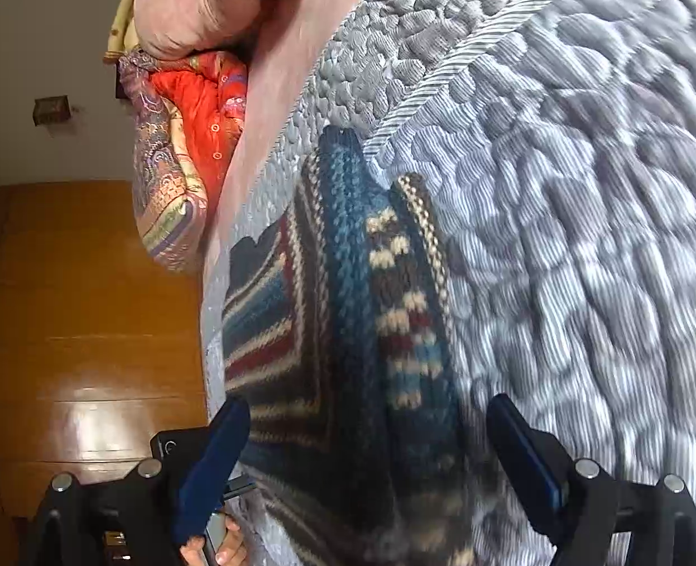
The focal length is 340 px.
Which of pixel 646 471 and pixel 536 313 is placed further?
pixel 536 313

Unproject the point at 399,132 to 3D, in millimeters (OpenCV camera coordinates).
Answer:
(31, -95, 199)

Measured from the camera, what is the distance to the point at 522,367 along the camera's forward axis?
12.4 centimetres

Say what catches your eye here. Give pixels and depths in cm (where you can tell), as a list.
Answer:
- folded red quilt [200, 106]: 66.2 cm
- sock [361, 363]
- bed cover [617, 224]: 9.0 cm
- wooden door [77, 307]: 167.2 cm

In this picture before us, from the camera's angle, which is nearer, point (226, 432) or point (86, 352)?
point (226, 432)

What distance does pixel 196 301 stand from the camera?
2089 millimetres

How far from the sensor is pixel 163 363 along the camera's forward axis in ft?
6.055

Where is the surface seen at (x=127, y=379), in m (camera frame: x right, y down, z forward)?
(-1.336, 0.541, 1.697)

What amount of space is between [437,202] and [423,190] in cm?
1.2

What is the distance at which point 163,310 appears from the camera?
1956mm

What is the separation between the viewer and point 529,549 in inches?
4.10

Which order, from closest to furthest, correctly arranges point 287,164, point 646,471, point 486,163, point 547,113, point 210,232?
point 646,471 < point 547,113 < point 486,163 < point 287,164 < point 210,232

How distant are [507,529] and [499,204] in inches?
5.94

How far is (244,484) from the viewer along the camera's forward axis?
39.1 centimetres

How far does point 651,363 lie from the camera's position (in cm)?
7.7

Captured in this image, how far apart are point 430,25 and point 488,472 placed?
0.842 ft

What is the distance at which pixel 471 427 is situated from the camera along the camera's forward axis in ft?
0.473

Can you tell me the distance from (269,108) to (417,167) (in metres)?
0.398
